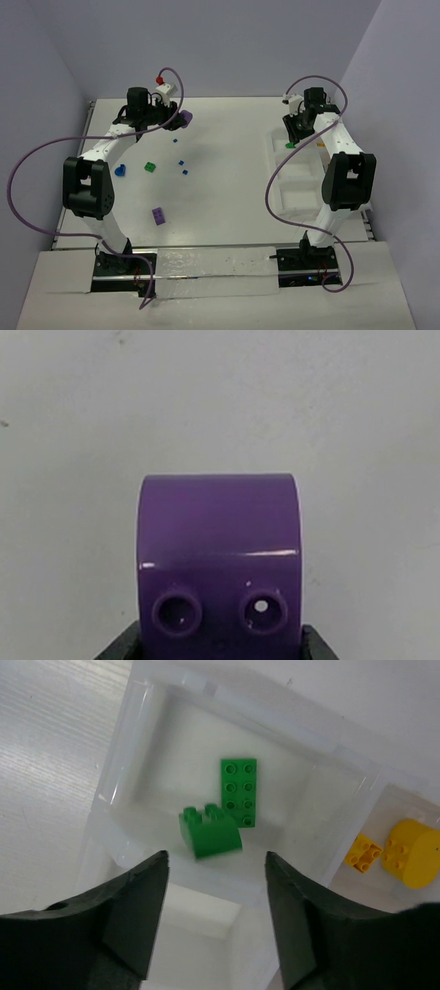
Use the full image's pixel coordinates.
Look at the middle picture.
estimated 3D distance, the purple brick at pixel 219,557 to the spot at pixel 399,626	257 millimeters
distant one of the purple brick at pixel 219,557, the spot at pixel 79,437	The spot at pixel 79,437
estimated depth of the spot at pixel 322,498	366 millimeters
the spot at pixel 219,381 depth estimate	377 millimeters
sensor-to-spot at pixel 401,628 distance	349 millimeters
